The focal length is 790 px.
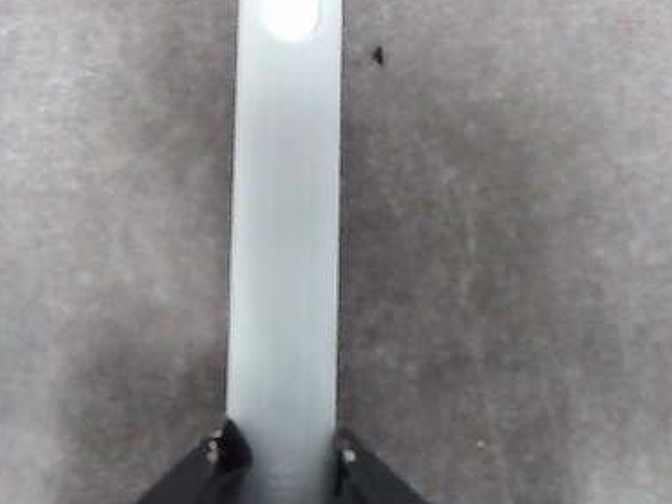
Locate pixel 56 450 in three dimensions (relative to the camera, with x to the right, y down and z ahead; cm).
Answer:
(-5.1, 3.6, 14.0)

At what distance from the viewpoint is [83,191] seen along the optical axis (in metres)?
0.15

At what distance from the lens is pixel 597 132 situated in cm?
16.7

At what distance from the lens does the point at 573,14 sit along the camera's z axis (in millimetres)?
175

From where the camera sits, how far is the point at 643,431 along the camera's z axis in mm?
150

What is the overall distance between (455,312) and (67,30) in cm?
9.8

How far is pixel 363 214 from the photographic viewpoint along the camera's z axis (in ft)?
0.52

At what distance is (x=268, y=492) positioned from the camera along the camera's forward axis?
0.12m

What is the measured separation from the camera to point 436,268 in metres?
0.16

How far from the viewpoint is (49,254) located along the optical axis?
151mm

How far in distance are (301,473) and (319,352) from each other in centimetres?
1.9

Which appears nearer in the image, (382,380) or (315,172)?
(315,172)

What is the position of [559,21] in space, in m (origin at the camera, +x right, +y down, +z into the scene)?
(0.046, -0.048, 0.174)

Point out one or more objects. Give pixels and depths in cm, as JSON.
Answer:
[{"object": "cup brush", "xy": [286, 279], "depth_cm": 12.4}]

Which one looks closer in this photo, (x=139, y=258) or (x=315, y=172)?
(x=315, y=172)

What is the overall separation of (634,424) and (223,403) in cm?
7.6

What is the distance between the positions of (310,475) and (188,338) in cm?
4.0
